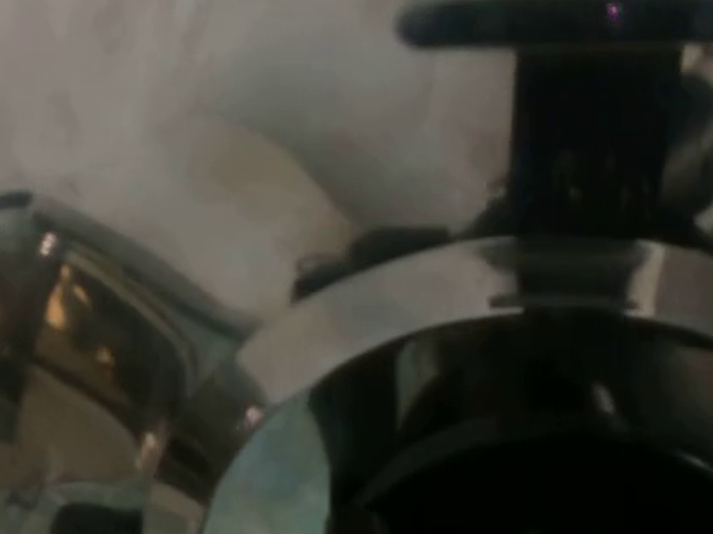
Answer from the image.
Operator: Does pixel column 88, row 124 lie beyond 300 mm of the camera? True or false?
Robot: false
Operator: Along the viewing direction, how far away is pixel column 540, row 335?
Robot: ~115 mm
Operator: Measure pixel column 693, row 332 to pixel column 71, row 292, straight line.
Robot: ~74 mm
